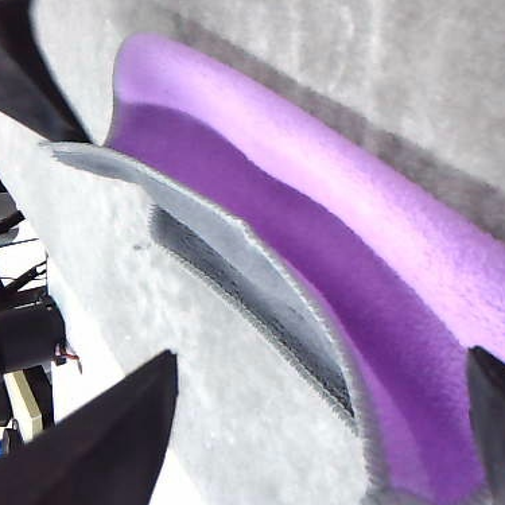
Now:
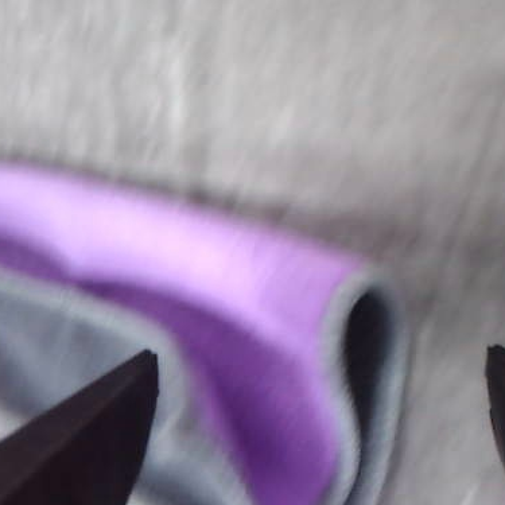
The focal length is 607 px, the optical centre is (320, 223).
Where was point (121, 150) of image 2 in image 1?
[308, 63]
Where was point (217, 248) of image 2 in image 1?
[415, 233]
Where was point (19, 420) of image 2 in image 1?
[207, 280]
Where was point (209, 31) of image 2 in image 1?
out of view
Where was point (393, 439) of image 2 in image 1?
out of view
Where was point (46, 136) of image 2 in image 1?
[223, 19]
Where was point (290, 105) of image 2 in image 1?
out of view
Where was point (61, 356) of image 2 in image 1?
[251, 260]
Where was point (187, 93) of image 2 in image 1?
[387, 28]
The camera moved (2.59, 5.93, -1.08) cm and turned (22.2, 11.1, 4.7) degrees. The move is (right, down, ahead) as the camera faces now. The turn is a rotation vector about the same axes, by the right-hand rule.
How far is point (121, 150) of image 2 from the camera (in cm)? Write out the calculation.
In image 1: (308, 63)
Lens distortion: small
Corrected for the turn = (308, 63) rotated by (-22.2, -11.1, -4.7) degrees = (185, 308)
Shift in y = 308 − 150 = 158 px
Pixels from centre = 308 − 223 = 85 px
Depth = (focal length × move down − pixels from centre × move ahead) / shift = (607 × 5.93 − 85 × (-1.08)) / 158 = (3599.51 − (-91.8)) / 158 = 3691.31 / 158 = 23.4 cm
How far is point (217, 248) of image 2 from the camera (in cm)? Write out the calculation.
In image 1: (415, 233)
Lens distortion: small
Corrected for the turn = (415, 233) rotated by (-22.2, -11.1, -4.7) degrees = (309, 478)
Shift in y = 478 − 248 = 230 px
Pixels from centre = 478 − 223 = 255 px
Depth = (focal length × move down − pixels from centre × move ahead) / shift = (607 × 5.93 − 255 × (-1.08)) / 230 = (3599.51 − (-275.4)) / 230 = 3874.91 / 230 = 16.8 cm
